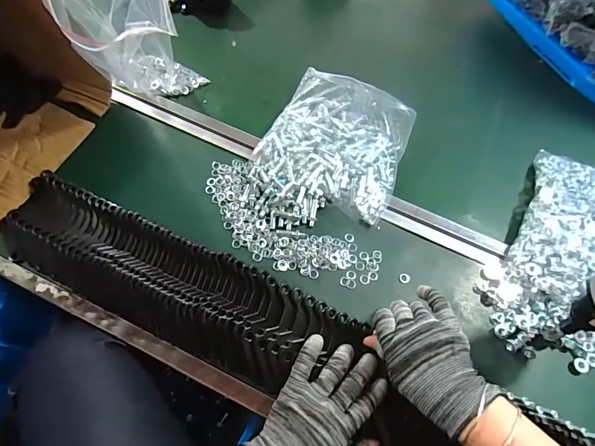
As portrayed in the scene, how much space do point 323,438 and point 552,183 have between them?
0.46 metres

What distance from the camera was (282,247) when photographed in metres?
0.51

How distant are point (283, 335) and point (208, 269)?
115mm

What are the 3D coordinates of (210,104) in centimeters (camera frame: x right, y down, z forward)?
(-13.9, -18.7, 61.1)

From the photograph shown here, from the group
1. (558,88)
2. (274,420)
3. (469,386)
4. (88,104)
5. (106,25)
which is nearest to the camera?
(469,386)

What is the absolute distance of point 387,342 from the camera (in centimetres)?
39.0

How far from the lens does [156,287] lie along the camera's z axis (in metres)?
0.44

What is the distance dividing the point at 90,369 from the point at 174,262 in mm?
140

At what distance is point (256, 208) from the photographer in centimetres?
52.7

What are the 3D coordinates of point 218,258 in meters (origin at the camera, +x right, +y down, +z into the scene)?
(-0.092, 0.041, 0.450)

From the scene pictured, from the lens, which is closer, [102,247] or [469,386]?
[469,386]

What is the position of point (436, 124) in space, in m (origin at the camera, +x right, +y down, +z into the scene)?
(0.219, -0.156, 0.609)

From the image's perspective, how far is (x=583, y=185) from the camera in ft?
1.78

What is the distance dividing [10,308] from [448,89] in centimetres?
74.3

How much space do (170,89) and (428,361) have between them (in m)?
0.53

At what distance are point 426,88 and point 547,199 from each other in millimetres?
259

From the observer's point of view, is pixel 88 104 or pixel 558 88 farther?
pixel 558 88

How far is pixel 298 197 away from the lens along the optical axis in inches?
20.56

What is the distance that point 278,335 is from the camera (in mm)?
437

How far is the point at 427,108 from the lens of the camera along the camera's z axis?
62.4cm

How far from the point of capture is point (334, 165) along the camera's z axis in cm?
53.2

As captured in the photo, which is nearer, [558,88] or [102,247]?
[102,247]

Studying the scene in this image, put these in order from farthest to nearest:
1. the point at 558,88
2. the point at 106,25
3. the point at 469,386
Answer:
1. the point at 558,88
2. the point at 106,25
3. the point at 469,386
